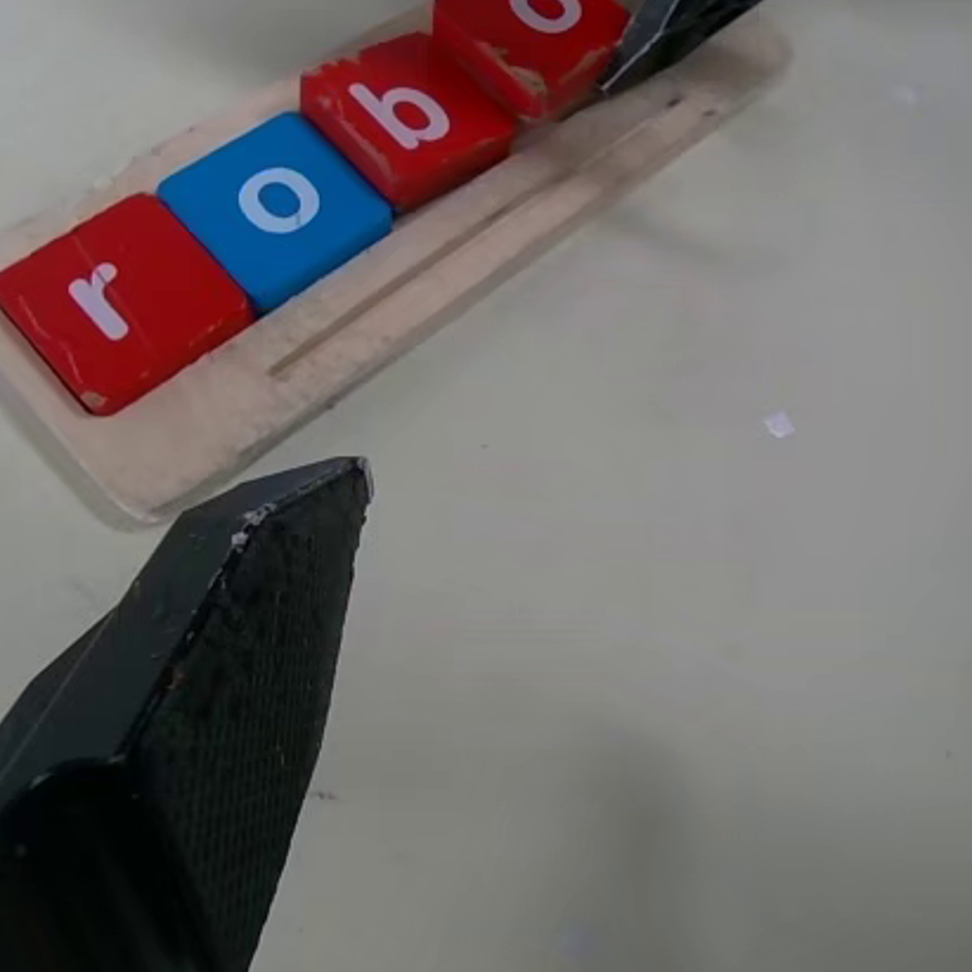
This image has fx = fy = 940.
[INFO] the blue block width across: 1.2 inches.
[INFO] the red tile near <124, 301> width across: 1.3 inches.
[INFO] the blue block camera distance: 6.8 inches.
